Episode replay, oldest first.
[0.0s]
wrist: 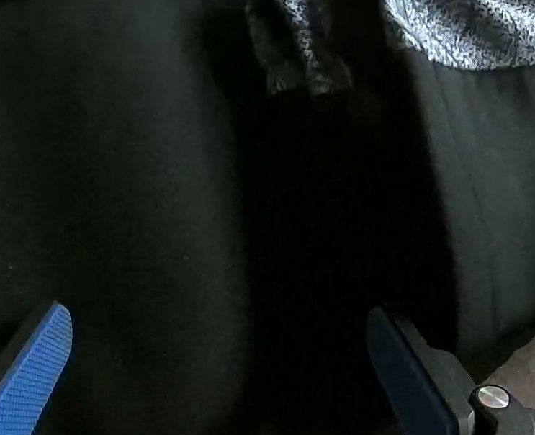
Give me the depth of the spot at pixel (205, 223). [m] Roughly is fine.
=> approx. 0.12 meters
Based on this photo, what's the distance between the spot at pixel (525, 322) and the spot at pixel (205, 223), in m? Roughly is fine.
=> approx. 0.11 meters
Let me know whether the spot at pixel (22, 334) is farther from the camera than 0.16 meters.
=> no
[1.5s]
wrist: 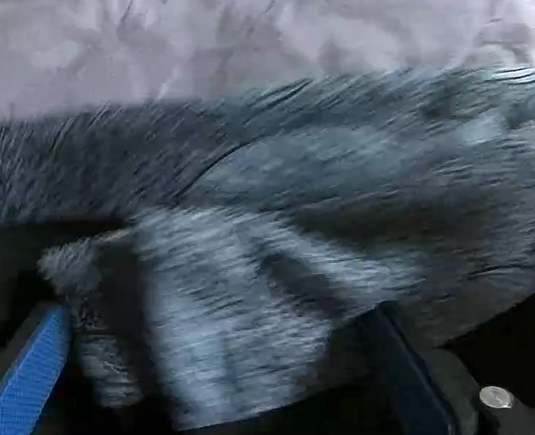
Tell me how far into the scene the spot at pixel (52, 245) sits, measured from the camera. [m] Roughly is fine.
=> approx. 0.11 meters
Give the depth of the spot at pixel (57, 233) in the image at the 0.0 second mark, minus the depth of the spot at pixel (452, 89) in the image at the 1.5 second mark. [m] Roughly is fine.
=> -0.02 meters
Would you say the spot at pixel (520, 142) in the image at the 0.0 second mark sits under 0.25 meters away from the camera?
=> yes
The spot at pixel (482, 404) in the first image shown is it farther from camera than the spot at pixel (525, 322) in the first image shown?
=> no
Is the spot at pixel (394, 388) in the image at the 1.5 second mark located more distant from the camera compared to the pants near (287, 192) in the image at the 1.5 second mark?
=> no
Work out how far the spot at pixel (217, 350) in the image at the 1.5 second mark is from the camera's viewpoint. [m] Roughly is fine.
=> approx. 0.11 meters
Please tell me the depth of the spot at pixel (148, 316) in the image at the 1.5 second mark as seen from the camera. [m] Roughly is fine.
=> approx. 0.11 meters
